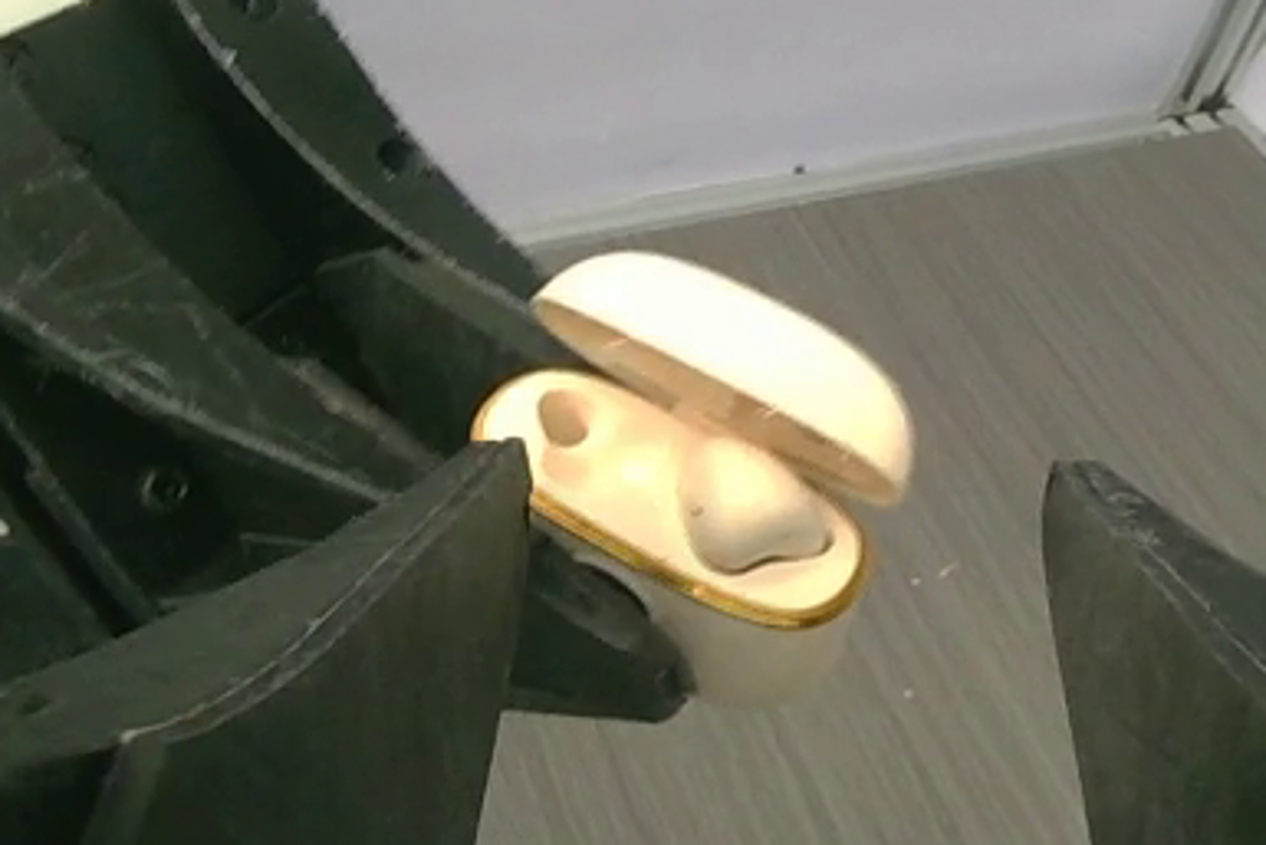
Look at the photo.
**I'm wondering whether the earbud seen at (751,514) is less wide than 3 cm.
(A) Yes (B) No**
A

**Can u tell how long the lid is
(A) 5 cm (B) 3 cm (C) 2 cm**
A

**Let me know whether the lid exceeds 4 cm in width.
(A) Yes (B) No**
B

**At what distance from the camera does the lid appear?
(A) 15 cm (B) 9 cm (C) 5 cm (D) 3 cm**
A

